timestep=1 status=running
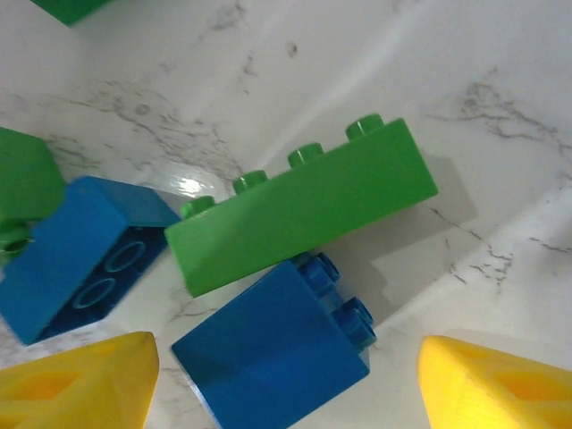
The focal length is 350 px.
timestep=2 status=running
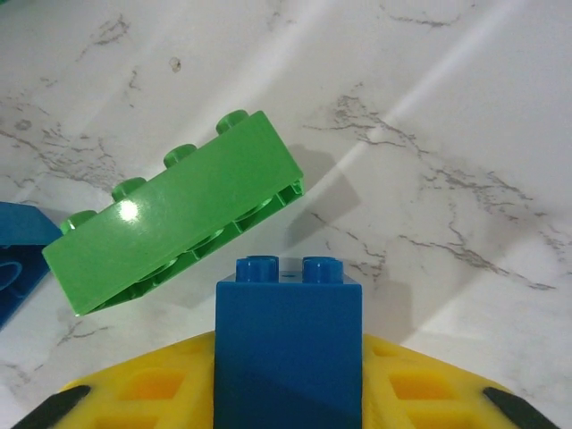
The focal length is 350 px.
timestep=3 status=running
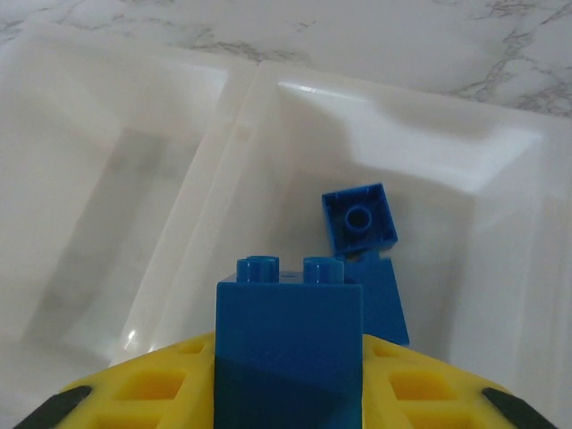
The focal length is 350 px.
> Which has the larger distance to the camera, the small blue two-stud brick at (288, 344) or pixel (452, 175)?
pixel (452, 175)
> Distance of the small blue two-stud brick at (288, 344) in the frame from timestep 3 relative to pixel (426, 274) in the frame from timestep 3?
around 13.4 centimeters
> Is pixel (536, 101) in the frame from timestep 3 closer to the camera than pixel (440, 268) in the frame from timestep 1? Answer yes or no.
no
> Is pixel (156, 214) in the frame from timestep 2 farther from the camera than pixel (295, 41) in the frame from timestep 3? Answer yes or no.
no
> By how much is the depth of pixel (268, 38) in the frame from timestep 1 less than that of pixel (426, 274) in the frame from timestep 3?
6.8 centimeters
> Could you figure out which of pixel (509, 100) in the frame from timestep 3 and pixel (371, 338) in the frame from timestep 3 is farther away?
pixel (509, 100) in the frame from timestep 3
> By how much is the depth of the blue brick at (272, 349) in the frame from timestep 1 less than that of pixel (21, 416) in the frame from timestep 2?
3.1 centimeters
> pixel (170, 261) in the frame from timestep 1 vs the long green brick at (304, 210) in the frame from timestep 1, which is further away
pixel (170, 261) in the frame from timestep 1
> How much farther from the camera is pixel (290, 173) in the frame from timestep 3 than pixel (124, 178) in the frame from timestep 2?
9.1 centimeters
